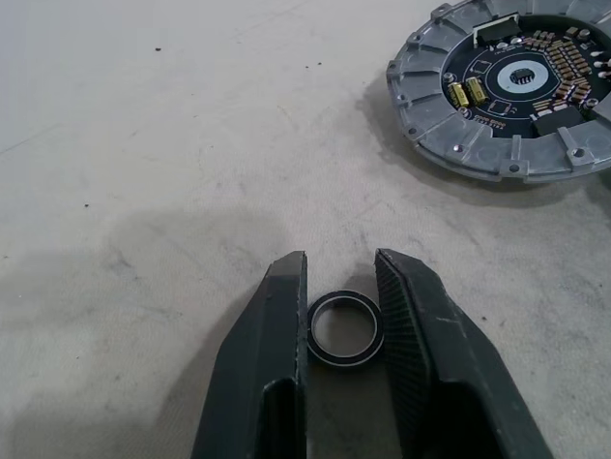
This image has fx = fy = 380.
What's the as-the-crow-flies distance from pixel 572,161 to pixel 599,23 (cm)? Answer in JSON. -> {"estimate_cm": 5.8}
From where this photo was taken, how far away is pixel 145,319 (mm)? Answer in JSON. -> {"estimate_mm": 105}
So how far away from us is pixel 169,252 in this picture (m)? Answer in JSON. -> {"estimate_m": 0.115}
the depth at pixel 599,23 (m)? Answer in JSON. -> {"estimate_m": 0.122}
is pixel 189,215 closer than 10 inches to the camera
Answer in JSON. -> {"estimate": true}
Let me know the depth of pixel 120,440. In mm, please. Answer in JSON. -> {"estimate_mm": 87}
